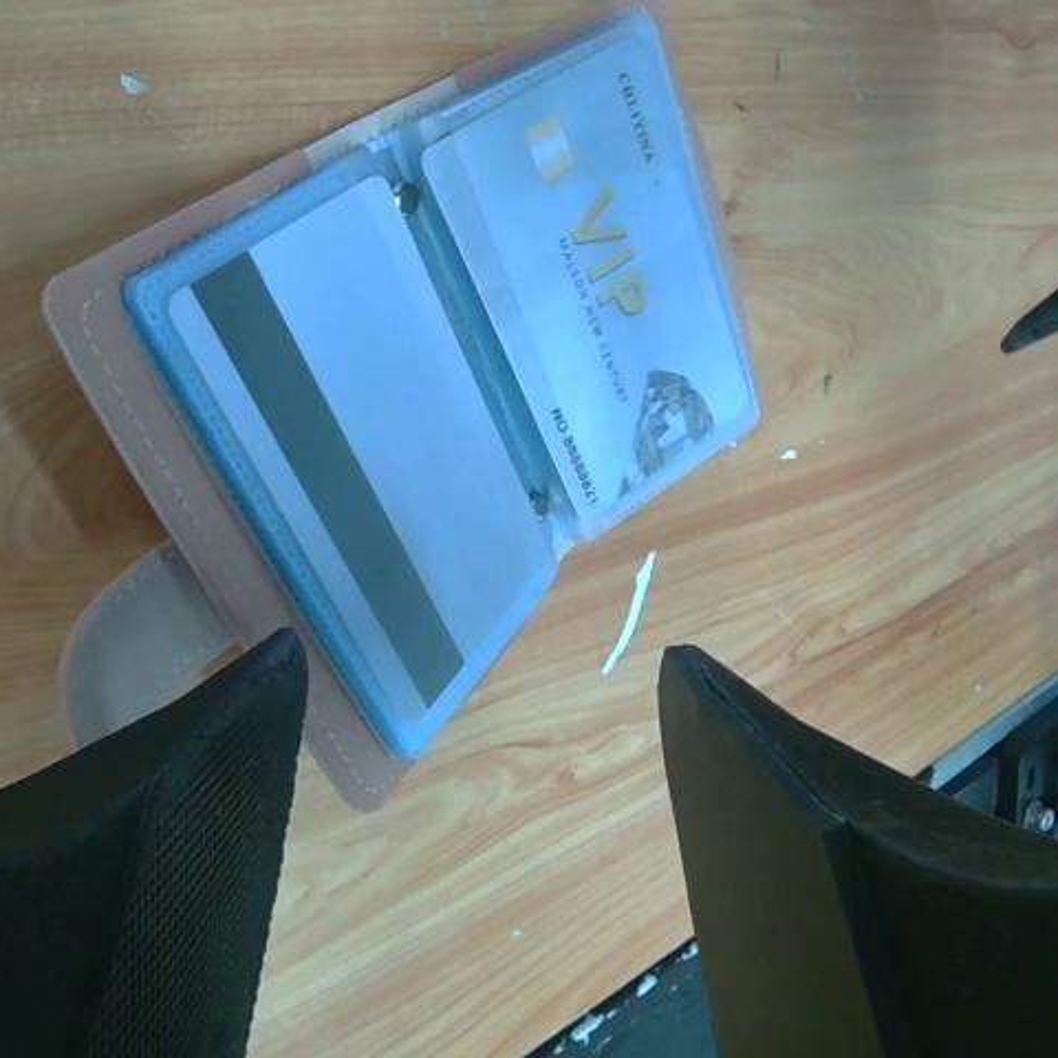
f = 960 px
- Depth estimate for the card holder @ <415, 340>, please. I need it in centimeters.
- 17.3cm
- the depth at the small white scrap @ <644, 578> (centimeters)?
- 24.6cm
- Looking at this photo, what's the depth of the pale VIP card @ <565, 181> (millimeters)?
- 189mm
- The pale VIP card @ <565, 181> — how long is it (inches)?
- 3.5in
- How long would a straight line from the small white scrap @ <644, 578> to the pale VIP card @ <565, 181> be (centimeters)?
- 10.2cm
